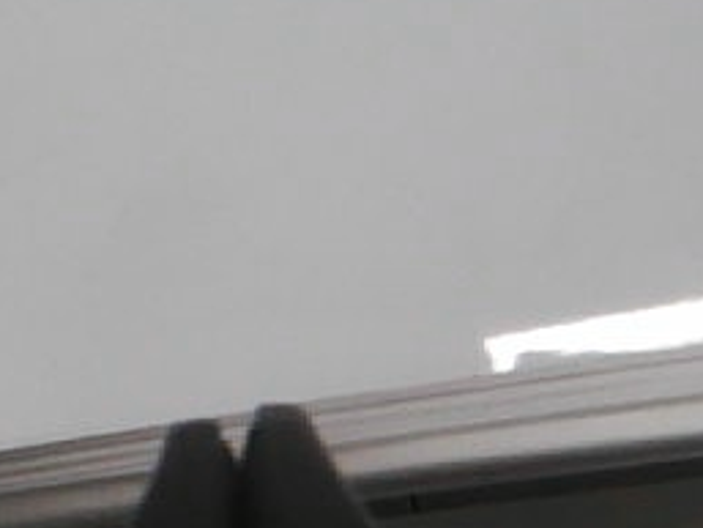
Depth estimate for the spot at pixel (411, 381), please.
29.5 centimeters

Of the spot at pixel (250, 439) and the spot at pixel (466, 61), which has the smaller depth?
the spot at pixel (250, 439)

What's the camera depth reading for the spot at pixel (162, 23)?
31.0 centimeters

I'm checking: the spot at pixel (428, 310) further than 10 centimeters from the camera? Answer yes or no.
yes

